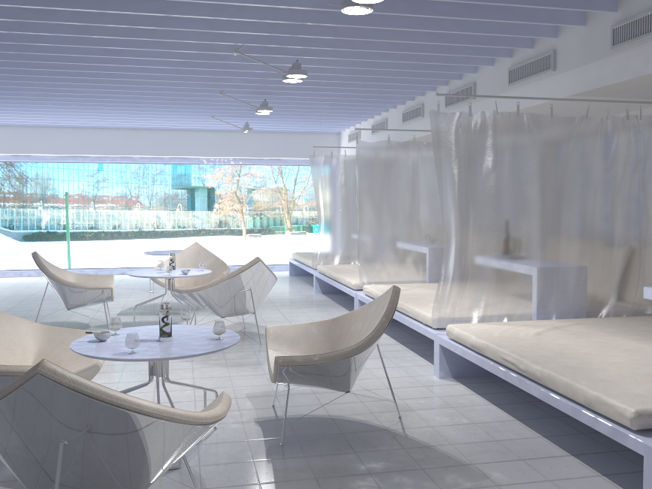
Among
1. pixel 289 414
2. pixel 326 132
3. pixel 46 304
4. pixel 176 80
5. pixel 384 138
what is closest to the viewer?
pixel 289 414

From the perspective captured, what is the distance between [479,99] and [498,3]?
2.21 meters

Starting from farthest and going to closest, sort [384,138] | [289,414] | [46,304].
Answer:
1. [384,138]
2. [46,304]
3. [289,414]

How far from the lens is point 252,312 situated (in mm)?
6081

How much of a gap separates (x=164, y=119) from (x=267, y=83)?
368 centimetres

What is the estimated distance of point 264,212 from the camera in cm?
1339

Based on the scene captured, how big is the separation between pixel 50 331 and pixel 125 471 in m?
1.94

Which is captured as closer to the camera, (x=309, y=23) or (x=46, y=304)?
(x=309, y=23)

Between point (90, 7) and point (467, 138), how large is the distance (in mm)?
2647

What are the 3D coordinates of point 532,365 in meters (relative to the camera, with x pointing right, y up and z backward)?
(1.06, -0.62, -3.41)

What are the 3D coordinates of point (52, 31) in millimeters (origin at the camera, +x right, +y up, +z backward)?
(-2000, 1553, -4852)

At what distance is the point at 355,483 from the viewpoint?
2.92 m

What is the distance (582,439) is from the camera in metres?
3.45

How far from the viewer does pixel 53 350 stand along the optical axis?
383cm

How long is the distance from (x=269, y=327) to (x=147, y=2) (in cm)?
225

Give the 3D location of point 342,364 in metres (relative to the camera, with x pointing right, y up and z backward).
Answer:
(0.08, -0.60, -3.34)

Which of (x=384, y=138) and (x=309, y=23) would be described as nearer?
(x=309, y=23)

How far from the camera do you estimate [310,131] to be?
11.7 m

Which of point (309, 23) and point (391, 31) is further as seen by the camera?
point (391, 31)

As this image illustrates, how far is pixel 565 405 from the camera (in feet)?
10.2

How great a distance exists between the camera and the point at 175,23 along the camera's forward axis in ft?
15.4

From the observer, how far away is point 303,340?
13.2ft

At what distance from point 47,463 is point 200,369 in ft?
9.00
